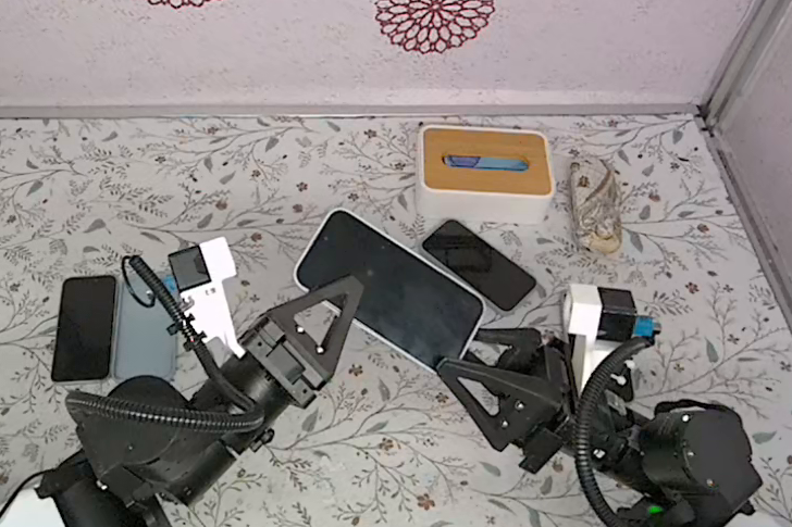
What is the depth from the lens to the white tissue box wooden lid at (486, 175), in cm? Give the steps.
Actual size ≈ 18.8 cm
Edge pixels: (416, 175), (556, 175)
Size in the image = 556 − 416 = 140 px
Focal length ≈ 810 px
Depth = focal length × actual size / size in the image = 810 × 18.8 / 140 = 108.8 cm
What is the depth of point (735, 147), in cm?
125.6
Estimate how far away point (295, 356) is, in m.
0.58
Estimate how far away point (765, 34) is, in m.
1.14
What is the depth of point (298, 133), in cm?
121.5
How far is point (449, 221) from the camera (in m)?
1.11
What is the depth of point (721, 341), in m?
1.00
